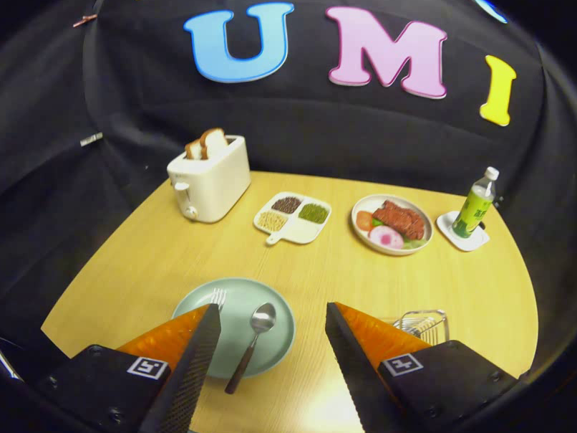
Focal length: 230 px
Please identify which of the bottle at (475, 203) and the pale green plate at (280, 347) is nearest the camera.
It's the pale green plate.
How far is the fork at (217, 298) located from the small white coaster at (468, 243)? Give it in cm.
They're about 58.5 centimetres apart.
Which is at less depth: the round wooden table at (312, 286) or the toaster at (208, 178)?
The round wooden table is the nearer one.
